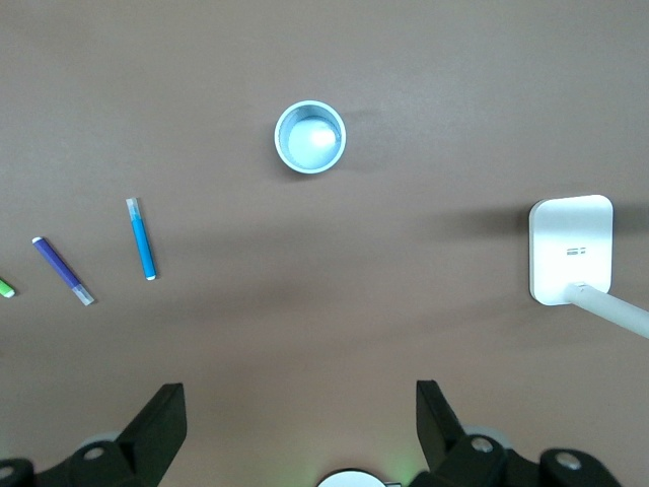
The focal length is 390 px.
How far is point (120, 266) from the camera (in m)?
0.63
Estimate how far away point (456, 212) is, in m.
0.60
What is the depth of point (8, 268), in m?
0.64
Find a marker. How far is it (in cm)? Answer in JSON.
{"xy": [48, 253], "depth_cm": 61.8}
